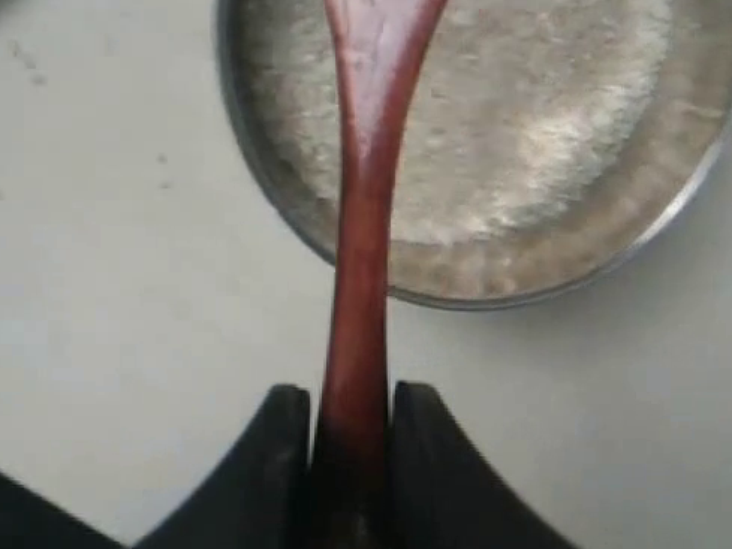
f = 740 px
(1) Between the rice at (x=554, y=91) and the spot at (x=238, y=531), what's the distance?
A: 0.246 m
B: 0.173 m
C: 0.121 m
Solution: B
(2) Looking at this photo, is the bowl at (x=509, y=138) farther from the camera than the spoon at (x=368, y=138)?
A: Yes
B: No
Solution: A
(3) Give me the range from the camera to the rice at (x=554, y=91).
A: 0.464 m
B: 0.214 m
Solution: B
